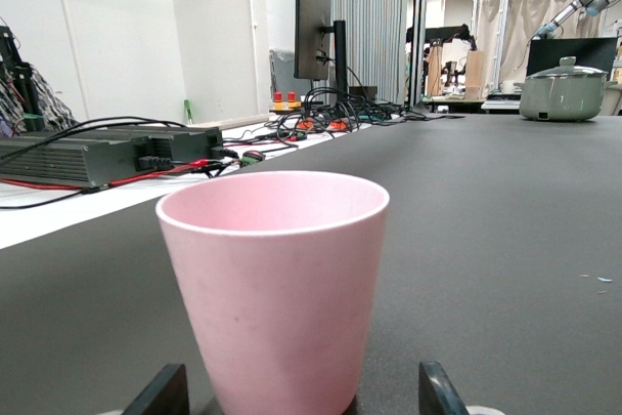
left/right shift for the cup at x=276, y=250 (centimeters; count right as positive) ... -0.3
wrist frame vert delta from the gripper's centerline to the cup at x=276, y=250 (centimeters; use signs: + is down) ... -6.5
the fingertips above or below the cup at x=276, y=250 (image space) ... below
